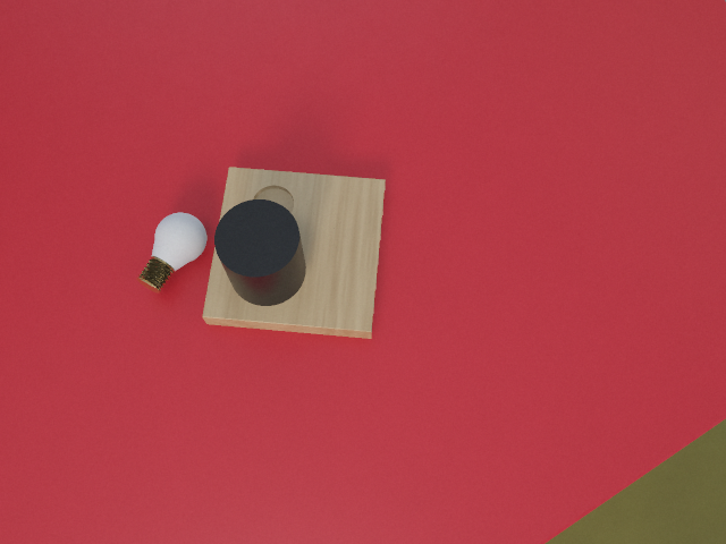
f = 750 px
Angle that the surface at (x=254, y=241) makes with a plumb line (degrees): 90
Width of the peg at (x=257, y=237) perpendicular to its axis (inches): 1.9
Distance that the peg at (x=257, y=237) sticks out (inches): 2.0
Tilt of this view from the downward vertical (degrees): 21
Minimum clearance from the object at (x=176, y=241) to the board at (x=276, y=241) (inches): 0.2
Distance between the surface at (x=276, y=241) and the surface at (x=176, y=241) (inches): 3.0
